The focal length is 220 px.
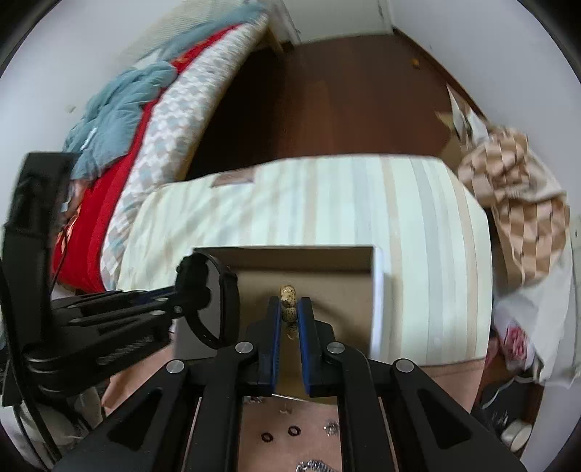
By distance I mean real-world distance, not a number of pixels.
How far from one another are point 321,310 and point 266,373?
0.503ft

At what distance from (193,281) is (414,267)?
20.1cm

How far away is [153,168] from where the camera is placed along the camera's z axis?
0.437 meters

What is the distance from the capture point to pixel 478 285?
0.164 meters

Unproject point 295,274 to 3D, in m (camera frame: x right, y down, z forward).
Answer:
(0.007, 0.030, 0.237)

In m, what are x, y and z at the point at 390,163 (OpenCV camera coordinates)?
(0.124, -0.102, 0.240)

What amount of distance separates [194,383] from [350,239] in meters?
0.205

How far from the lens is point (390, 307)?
19.5cm

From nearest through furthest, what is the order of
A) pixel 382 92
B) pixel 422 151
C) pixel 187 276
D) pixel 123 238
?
1. pixel 187 276
2. pixel 123 238
3. pixel 422 151
4. pixel 382 92

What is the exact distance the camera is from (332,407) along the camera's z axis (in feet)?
0.585

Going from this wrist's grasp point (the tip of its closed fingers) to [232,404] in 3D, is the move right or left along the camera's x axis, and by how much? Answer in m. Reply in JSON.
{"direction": "left", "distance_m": 0.017}

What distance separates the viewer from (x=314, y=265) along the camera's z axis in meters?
0.215

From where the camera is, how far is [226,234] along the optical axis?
0.284 m

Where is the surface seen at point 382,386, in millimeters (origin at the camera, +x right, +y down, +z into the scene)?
(32, 47, 60)

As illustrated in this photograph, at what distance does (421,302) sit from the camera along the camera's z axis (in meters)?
0.185

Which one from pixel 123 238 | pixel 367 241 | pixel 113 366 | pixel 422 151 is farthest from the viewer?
pixel 422 151

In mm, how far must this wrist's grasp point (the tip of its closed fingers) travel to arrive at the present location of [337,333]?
99

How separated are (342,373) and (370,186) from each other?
22.3 cm

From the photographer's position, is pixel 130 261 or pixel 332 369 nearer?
pixel 332 369

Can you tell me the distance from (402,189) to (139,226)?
17.43 inches

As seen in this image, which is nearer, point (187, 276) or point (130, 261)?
point (187, 276)

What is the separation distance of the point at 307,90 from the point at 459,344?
1.334m

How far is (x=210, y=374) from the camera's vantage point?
2.45 inches

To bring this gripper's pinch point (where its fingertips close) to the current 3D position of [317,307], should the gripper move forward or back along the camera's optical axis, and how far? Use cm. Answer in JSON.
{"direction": "forward", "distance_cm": 8.9}

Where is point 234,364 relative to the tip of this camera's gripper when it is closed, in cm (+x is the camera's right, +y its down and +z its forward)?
(-2.0, 0.5, -6.1)

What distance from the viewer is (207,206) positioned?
1.029 feet

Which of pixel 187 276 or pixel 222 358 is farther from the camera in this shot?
pixel 187 276
